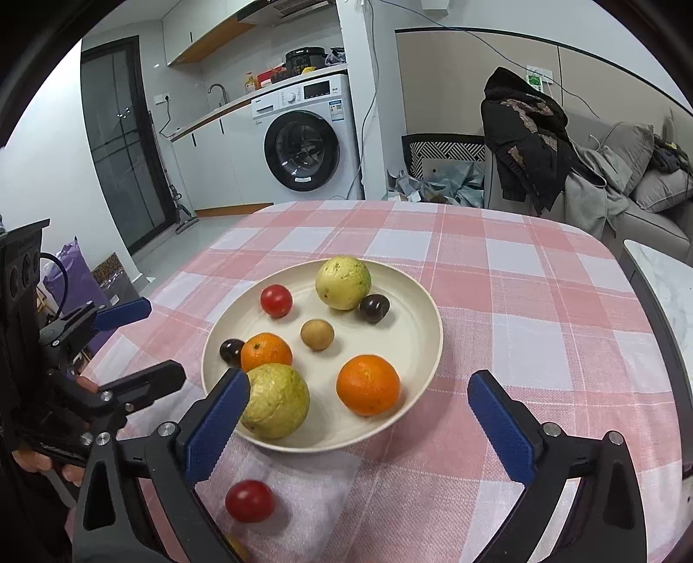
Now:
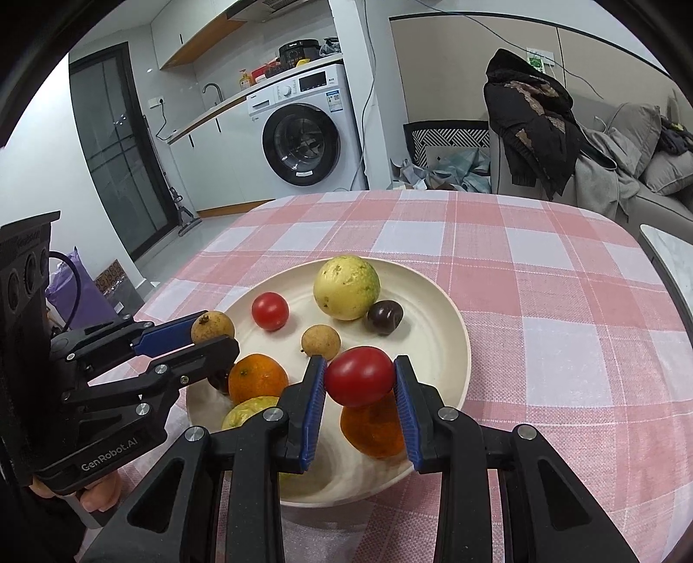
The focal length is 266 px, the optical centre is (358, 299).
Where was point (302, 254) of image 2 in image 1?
[303, 255]
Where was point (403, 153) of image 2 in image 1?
[400, 164]
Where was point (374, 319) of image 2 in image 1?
[365, 309]
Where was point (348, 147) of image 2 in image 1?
[347, 156]
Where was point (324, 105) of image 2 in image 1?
[326, 114]
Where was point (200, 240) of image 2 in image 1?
[197, 239]
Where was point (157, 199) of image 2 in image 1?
[157, 196]
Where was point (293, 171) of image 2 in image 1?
[292, 177]
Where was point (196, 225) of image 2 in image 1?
[193, 224]
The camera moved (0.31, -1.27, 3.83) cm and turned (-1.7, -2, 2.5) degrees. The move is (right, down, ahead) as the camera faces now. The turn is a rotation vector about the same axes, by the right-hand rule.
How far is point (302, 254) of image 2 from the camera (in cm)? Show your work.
Same point in image 1: (303, 255)
Lens distortion: small
With the camera's turn undone = (303, 255) rotated by (1.7, 2, -2.5) degrees = (310, 249)
Shift in x = 310 - 302 = 8 px, too small to triangulate
Depth by eye ~ 31.0 cm
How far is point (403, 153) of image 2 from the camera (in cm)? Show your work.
Same point in image 1: (400, 164)
Lens distortion: too large to triangulate
Depth by eye ~ 136.2 cm
